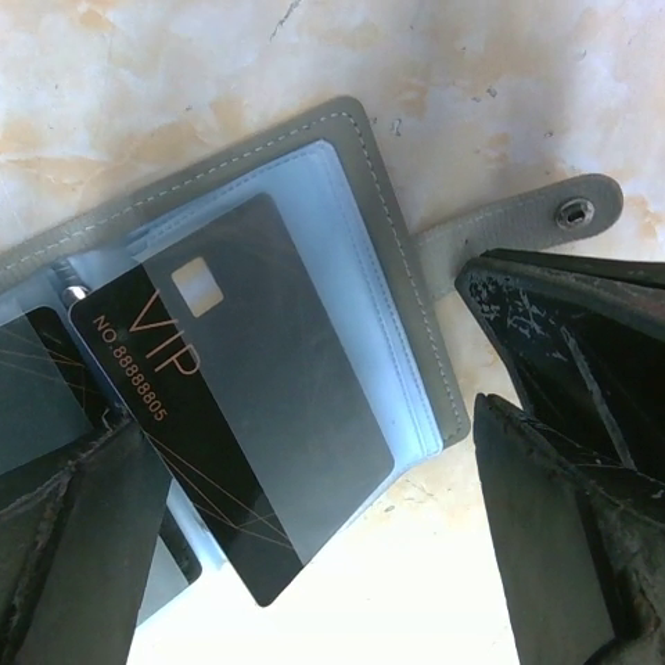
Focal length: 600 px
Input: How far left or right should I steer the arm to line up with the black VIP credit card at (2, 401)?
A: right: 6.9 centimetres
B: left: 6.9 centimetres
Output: B
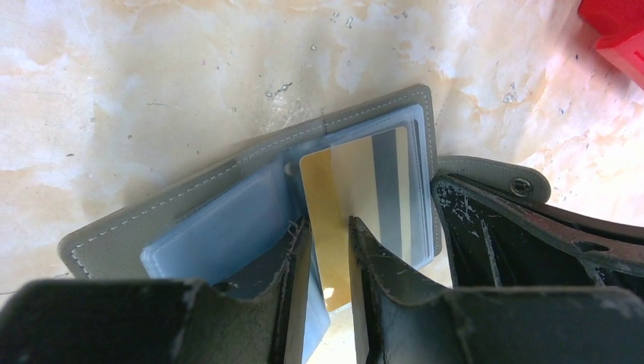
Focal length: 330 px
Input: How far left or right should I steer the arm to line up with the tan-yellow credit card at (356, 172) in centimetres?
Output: Right: 1.3 centimetres
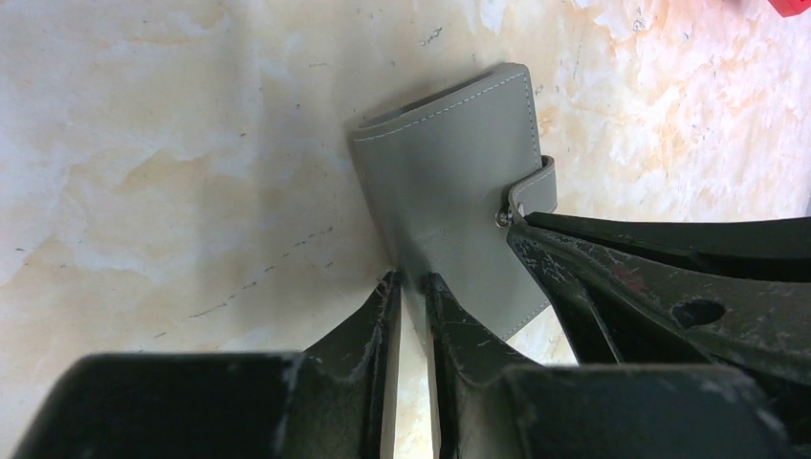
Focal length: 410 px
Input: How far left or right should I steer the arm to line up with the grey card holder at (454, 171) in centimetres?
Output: Right: 1.5 centimetres
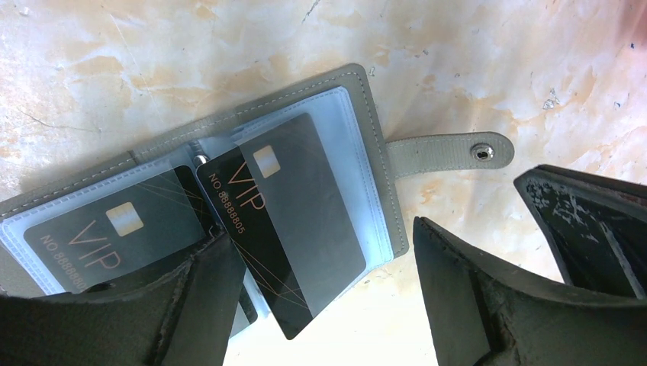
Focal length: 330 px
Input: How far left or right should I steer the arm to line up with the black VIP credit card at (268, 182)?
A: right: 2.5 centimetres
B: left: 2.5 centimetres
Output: B
